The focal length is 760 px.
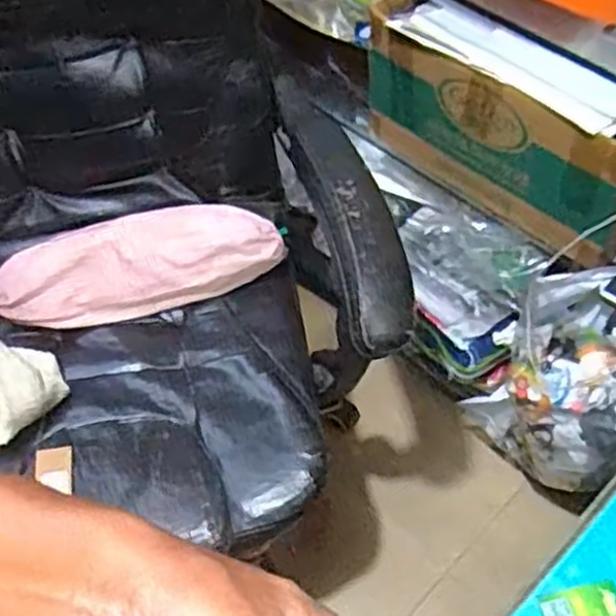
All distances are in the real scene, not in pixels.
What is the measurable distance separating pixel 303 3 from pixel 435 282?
49.8cm

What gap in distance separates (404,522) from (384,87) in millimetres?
753

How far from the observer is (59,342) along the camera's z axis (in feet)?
3.565

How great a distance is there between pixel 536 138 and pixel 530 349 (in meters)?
0.307

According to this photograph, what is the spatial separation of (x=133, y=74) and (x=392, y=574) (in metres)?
0.920

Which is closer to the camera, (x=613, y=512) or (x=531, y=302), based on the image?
(x=613, y=512)

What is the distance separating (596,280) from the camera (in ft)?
3.444

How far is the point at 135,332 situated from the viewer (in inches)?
43.14

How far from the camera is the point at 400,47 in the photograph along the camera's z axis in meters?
1.069

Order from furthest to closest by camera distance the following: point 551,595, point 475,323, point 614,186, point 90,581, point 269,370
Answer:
point 475,323
point 269,370
point 614,186
point 551,595
point 90,581

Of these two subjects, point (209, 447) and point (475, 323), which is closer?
point (209, 447)

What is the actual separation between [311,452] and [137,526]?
2.184 ft

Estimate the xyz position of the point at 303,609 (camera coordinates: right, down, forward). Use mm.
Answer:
(-2, 116, 284)

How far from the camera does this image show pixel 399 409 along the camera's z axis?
145.3cm

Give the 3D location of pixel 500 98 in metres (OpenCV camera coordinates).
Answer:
(0.239, -0.257, 0.977)

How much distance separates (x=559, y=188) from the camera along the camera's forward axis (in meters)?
1.002

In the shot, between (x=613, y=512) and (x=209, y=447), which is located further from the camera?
(x=209, y=447)

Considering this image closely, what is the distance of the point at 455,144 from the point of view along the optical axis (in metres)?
1.114

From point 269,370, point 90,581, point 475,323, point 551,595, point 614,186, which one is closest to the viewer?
point 90,581

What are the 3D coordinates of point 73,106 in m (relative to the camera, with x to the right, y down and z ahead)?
(-0.303, -0.258, 1.005)

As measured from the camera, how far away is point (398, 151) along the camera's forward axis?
4.106 feet

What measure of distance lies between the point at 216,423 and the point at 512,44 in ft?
2.027

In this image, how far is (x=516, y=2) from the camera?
3.381 ft
